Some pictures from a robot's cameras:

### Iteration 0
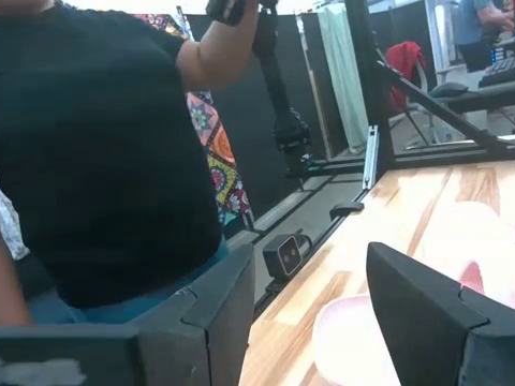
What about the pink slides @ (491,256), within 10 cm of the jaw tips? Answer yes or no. no

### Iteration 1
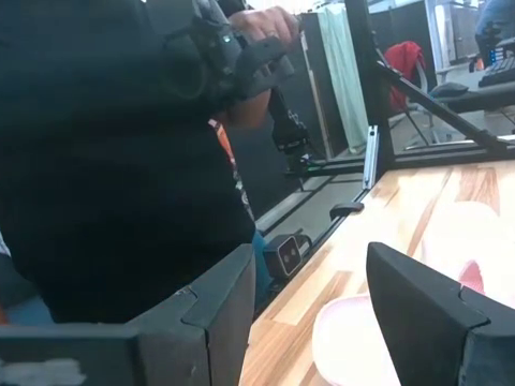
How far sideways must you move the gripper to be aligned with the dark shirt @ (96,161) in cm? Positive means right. -23.8

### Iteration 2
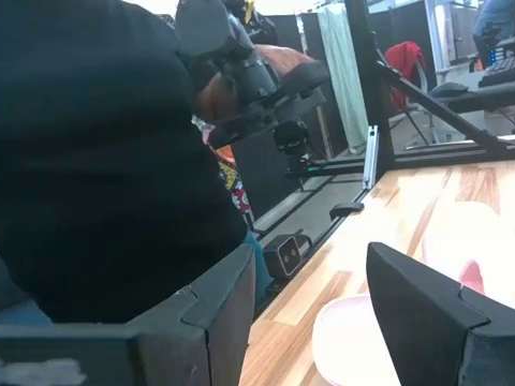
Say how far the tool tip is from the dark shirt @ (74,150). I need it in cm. 34.9
